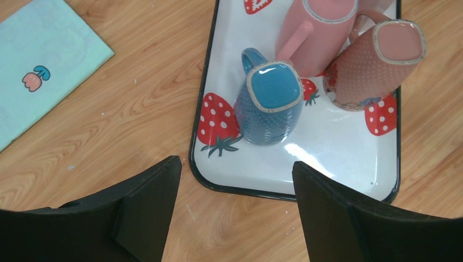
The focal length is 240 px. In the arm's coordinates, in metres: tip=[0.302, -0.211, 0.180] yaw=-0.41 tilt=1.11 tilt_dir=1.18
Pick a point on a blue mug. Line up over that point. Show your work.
Blue mug: pixel (267, 106)
Spot straight below the gripper: (240, 177)
Offset right in the picture ≈ 0.026 m
Offset up in the picture ≈ 0.057 m
Picture right, in the arm's axes = (cos(yaw), sin(yaw)) = (cos(-0.41), sin(-0.41)) = (0.917, -0.399)
Picture up, in the arm's axes = (-sin(yaw), cos(yaw)) = (0.399, 0.917)
Move = offset right × picture right + offset up × picture up = 0.026 × (0.917, -0.399) + 0.057 × (0.399, 0.917) = (0.047, 0.042) m
New position = tip + move = (0.302, -0.211) + (0.047, 0.042) = (0.349, -0.169) m
Distance to move = √(0.047² + 0.042²) = 0.063 m
Lined up to begin with (within 0.02 m)? 0.063 ≥ 0.02, so no
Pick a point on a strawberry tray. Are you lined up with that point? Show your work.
Strawberry tray: pixel (339, 140)
Spot straight below the gripper: (240, 177)
Offset right in the picture ≈ 0.132 m
Offset up in the picture ≈ 0.050 m
Picture right, in the arm's axes = (cos(yaw), sin(yaw)) = (cos(-0.41), sin(-0.41)) = (0.917, -0.399)
Picture up, in the arm's axes = (-sin(yaw), cos(yaw)) = (0.399, 0.917)
Move = offset right × picture right + offset up × picture up = 0.132 × (0.917, -0.399) + 0.050 × (0.399, 0.917) = (0.141, -0.007) m
New position = tip + move = (0.302, -0.211) + (0.141, -0.007) = (0.443, -0.218) m
Distance to move = √(0.141² + (-0.007)²) = 0.141 m
Lined up (within 0.02 m)? 0.141 ≥ 0.02, so no
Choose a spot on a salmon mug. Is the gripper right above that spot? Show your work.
Salmon mug: pixel (315, 28)
Spot straight below the gripper: (240, 177)
Offset right in the picture ≈ 0.078 m
Offset up in the picture ≈ 0.146 m
Picture right, in the arm's axes = (cos(yaw), sin(yaw)) = (cos(-0.41), sin(-0.41)) = (0.917, -0.399)
Picture up, in the arm's axes = (-sin(yaw), cos(yaw)) = (0.399, 0.917)
Move = offset right × picture right + offset up × picture up = 0.078 × (0.917, -0.399) + 0.146 × (0.399, 0.917) = (0.130, 0.103) m
New position = tip + move = (0.302, -0.211) + (0.130, 0.103) = (0.432, -0.108) m
Distance to move = √(0.130² + 0.103²) = 0.166 m
Lined up (within 0.02 m)? 0.166 ≥ 0.02, so no
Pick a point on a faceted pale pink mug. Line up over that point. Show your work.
Faceted pale pink mug: pixel (367, 72)
Spot straight below the gripper: (240, 177)
Offset right in the picture ≈ 0.132 m
Offset up in the picture ≈ 0.104 m
Picture right, in the arm's axes = (cos(yaw), sin(yaw)) = (cos(-0.41), sin(-0.41)) = (0.917, -0.399)
Picture up, in the arm's axes = (-sin(yaw), cos(yaw)) = (0.399, 0.917)
Move = offset right × picture right + offset up × picture up = 0.132 × (0.917, -0.399) + 0.104 × (0.399, 0.917) = (0.163, 0.043) m
New position = tip + move = (0.302, -0.211) + (0.163, 0.043) = (0.465, -0.168) m
Distance to move = √(0.163² + 0.043²) = 0.169 m
Lined up to begin with (within 0.02 m)? 0.169 ≥ 0.02, so no
